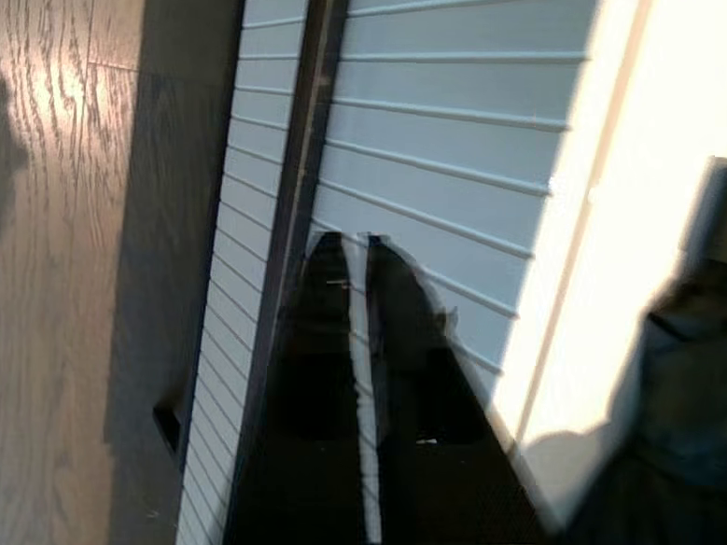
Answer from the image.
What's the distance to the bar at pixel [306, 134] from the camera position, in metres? 0.324
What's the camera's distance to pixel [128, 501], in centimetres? 62.4
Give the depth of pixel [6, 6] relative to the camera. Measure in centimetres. 44.7
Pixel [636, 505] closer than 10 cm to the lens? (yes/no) No.
